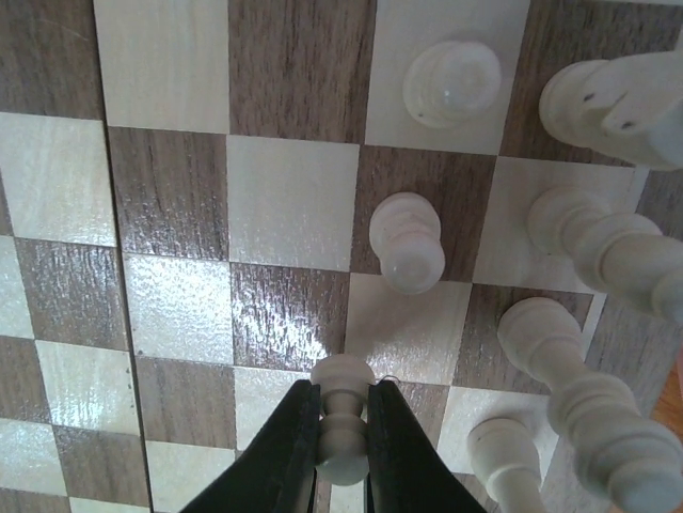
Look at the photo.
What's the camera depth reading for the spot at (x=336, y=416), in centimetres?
8.6 cm from the camera.

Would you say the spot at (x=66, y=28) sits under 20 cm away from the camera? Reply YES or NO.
YES.

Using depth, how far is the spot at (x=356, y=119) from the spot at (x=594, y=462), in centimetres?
Roughly 7.6 cm in a straight line.

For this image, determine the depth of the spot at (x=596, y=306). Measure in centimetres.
Roughly 10.2 cm from the viewpoint.

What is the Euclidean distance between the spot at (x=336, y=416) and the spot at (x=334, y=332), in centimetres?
Looks like 2.6 cm.

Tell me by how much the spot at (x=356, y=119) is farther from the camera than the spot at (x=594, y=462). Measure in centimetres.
The spot at (x=356, y=119) sits 2.6 cm further back.

